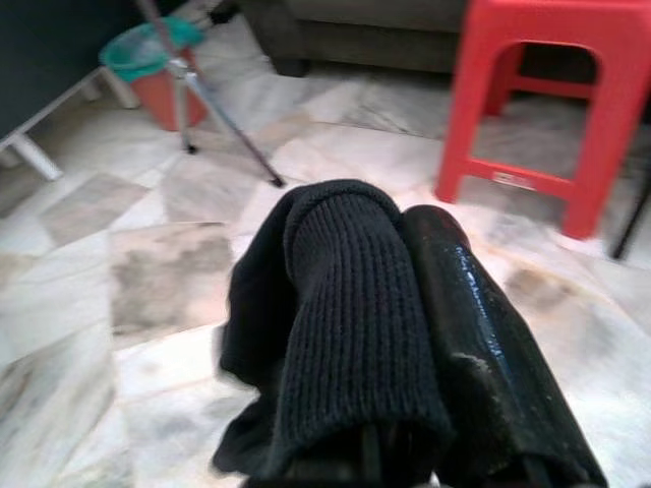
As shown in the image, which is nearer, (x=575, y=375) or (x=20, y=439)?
(x=575, y=375)

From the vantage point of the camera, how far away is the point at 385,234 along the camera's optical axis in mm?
69

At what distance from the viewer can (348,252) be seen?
6.5 cm

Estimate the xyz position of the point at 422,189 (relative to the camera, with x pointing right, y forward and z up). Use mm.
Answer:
(237, 1020, 126)

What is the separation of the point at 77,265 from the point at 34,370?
28.4 cm

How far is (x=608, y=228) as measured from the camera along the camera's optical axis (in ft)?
2.842

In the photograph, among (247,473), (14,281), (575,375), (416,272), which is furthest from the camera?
(14,281)

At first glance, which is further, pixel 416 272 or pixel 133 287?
pixel 133 287

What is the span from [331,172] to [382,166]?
141 millimetres

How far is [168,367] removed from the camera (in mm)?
864

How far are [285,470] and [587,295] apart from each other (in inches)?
35.12

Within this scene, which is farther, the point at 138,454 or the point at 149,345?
the point at 149,345

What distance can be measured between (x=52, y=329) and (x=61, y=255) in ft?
0.794

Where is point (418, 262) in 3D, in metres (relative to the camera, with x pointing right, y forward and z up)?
(0.015, 0.069, -0.004)

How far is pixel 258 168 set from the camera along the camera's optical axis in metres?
1.196

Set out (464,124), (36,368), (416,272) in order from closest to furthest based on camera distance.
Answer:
(416,272) → (464,124) → (36,368)

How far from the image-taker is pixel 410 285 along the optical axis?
0.063 meters

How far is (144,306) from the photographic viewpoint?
3.180 feet

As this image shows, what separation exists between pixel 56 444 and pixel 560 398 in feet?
3.303

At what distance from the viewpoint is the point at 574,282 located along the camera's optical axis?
81.6 centimetres

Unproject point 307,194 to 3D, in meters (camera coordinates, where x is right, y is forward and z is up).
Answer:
(-0.004, 0.079, 0.009)

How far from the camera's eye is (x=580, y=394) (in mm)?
699

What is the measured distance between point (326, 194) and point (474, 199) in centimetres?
96.4
